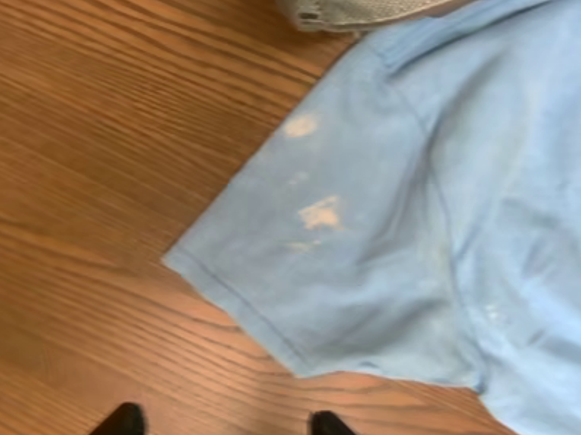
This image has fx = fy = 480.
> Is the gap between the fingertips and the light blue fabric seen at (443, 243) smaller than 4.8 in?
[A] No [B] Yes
A
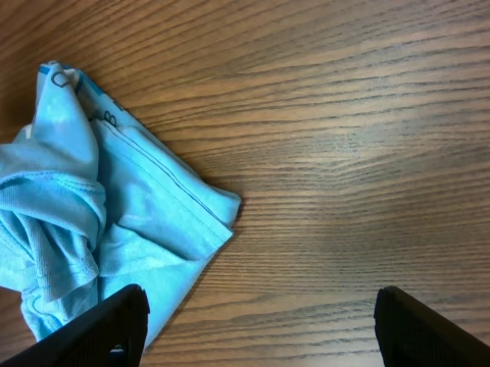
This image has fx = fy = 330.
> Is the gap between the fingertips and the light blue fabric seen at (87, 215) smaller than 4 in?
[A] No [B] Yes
A
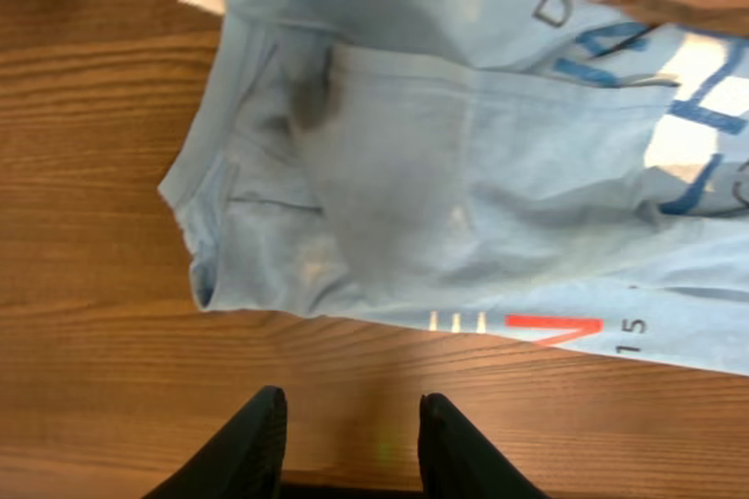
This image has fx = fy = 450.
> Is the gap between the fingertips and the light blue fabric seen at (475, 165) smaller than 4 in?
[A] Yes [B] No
B
